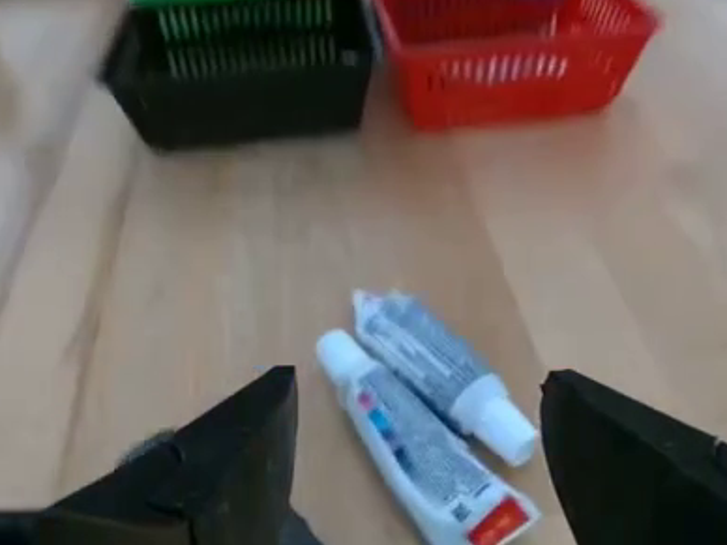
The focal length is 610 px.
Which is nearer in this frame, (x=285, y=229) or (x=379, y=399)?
(x=379, y=399)

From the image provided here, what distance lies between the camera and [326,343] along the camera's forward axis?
23.7 centimetres

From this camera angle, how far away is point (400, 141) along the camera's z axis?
36.1cm

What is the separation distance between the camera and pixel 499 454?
0.207 m

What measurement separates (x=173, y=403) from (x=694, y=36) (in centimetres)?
43.6

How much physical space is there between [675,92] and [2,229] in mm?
407

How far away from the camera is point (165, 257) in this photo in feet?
0.983

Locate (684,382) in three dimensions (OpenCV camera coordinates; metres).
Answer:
(0.126, 0.044, 0.237)

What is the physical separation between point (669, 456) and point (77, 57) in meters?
0.499

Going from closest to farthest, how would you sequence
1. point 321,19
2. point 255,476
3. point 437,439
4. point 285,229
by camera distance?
1. point 255,476
2. point 437,439
3. point 285,229
4. point 321,19

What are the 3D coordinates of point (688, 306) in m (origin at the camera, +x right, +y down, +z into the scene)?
(0.142, 0.015, 0.265)

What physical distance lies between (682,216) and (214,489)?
1.001 feet

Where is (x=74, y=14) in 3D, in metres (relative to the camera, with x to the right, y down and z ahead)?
(-0.247, -0.220, 0.518)

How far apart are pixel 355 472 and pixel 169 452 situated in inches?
6.14

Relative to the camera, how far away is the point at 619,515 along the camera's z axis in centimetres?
7.8

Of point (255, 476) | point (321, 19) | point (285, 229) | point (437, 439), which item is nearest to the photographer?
point (255, 476)

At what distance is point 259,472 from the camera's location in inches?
3.09

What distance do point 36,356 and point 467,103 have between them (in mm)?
259

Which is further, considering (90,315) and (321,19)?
(321,19)

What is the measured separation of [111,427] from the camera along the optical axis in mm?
233

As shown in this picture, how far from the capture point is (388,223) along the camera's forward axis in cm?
31.0

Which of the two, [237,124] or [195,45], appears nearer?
[237,124]

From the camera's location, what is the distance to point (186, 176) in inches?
13.60
